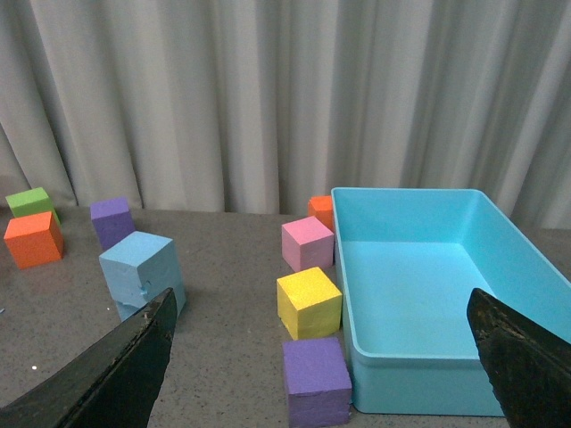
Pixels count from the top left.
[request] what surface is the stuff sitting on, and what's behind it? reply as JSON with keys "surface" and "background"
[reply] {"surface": "flat grey-brown speckled surface", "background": "light grey curtain"}
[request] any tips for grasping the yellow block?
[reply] Line the jaws up with two opposite faces and close gently, taking care not to bump the neighbouring blocks or the bin.
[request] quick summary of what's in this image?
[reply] Two dark gripper fingers reach in over a speckled surface with several coloured blocks and an open blue bin, in front of a pale curtain.
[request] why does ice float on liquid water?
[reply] Water expands as it freezes, so ice is less dense than the liquid.
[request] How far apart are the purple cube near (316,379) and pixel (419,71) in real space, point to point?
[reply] 49.2 cm
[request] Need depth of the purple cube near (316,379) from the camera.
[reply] 32.1 cm
